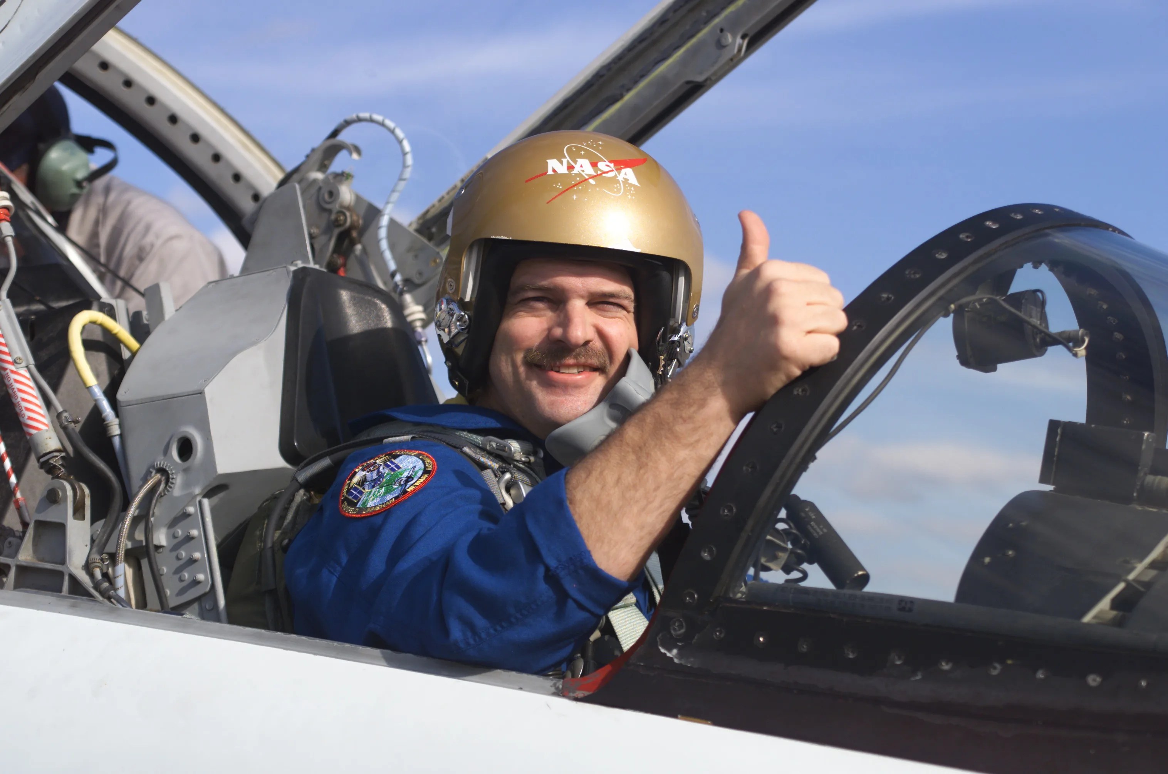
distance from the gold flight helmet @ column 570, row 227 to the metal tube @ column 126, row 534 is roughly 56 centimetres
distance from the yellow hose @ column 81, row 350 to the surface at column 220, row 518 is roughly 28 centimetres
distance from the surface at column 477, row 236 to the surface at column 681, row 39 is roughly 53 centimetres
